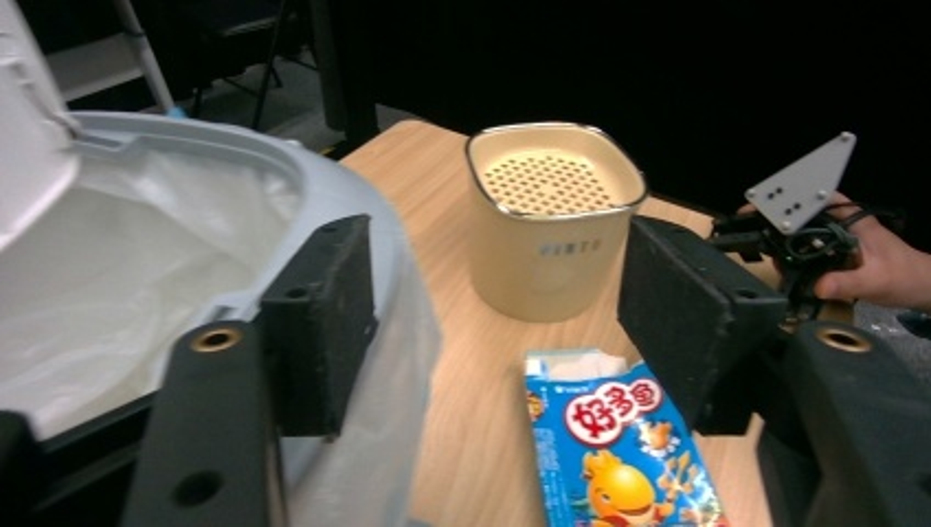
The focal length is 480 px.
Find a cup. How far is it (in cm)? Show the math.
Pixel: (556, 192)
Edge pixels: (555, 123), (559, 318)
Size in pixels = √((559 − 555)² + (318 − 123)²) = 195 px
True size ≈ 18.5 cm
Depth = focal length × true size ÷ size in pixels = 480 × 18.5 ÷ 195 = 45.5 cm
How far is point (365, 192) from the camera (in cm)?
16.7
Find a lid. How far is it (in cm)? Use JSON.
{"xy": [40, 161], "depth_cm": 19.2}
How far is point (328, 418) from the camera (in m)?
0.08
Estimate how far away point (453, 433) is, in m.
0.36
